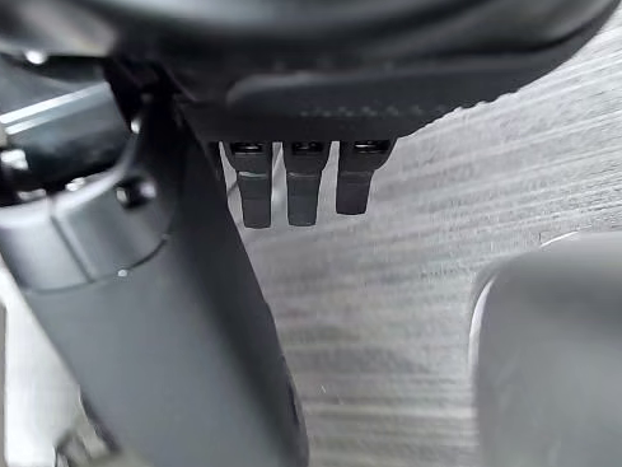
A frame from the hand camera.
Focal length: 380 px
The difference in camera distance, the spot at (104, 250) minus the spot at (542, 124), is -526 millimetres.
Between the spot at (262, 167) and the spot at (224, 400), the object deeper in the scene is the spot at (262, 167).
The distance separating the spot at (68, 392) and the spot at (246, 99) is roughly 1182 millimetres.
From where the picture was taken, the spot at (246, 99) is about 61 millimetres away.
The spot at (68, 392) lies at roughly 954 millimetres from the camera.
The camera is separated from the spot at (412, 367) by 618 millimetres.
